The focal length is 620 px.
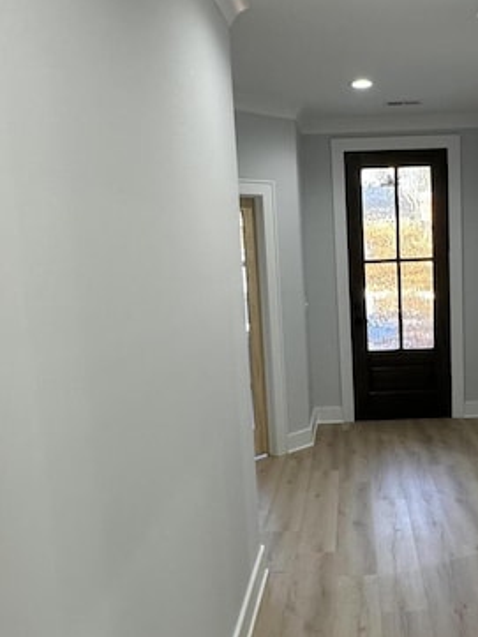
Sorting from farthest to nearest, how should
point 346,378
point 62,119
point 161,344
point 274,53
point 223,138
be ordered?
point 346,378 > point 274,53 > point 223,138 > point 161,344 > point 62,119

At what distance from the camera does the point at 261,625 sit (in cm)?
254

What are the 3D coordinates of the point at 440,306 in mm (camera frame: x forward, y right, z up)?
(5066, 1734, 106)

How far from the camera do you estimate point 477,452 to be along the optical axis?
4303 mm

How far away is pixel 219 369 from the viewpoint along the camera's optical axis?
7.23ft

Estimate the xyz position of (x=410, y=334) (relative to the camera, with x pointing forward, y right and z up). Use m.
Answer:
(5.16, 1.50, -0.14)

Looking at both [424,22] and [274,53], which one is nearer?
[424,22]

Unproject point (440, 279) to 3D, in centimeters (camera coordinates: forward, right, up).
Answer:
(503, 172, 33)

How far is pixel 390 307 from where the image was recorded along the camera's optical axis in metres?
5.15

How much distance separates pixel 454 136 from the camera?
4.83 metres

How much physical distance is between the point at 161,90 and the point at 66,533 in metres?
1.13

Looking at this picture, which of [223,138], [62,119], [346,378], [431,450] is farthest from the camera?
[346,378]

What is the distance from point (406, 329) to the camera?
5.16 meters

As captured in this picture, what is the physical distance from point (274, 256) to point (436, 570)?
2.50 m

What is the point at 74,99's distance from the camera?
3.89ft

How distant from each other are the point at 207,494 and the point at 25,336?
3.59 feet

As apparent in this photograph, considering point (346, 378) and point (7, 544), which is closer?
point (7, 544)

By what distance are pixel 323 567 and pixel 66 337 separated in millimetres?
2314

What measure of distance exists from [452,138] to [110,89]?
13.6 ft

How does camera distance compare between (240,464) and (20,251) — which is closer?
(20,251)

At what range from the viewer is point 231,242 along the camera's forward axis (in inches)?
98.2

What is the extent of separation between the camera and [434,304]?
508cm

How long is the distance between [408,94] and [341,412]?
266 cm
